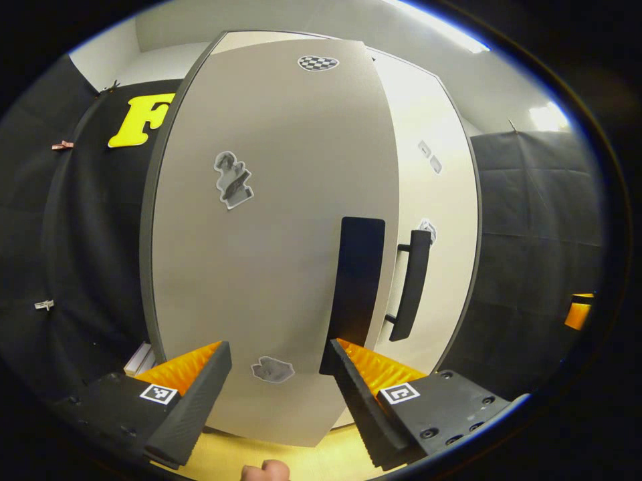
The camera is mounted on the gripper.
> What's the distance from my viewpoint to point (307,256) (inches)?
It's roughly 7.5 in from the lens.
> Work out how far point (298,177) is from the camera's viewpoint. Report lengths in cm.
Depth: 18.7 cm.
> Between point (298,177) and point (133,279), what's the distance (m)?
Approximately 0.730 m.
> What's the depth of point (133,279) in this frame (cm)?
Looks like 51.3 cm.
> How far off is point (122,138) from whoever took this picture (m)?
Maybe 0.448 m.
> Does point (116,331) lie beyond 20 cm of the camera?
Yep.
